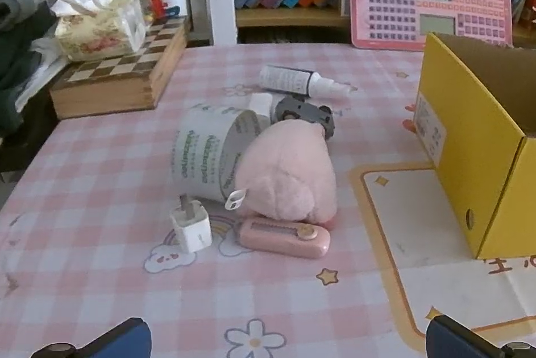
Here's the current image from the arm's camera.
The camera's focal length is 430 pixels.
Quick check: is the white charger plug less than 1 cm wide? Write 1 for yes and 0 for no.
0
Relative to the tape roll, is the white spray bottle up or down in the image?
up
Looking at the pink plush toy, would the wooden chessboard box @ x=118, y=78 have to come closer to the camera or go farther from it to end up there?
closer
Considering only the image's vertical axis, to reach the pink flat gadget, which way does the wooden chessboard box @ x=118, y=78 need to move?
down
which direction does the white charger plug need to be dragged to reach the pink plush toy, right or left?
right
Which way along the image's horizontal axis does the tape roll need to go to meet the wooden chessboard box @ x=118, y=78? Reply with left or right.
left
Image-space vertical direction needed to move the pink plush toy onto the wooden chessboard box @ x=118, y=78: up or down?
up
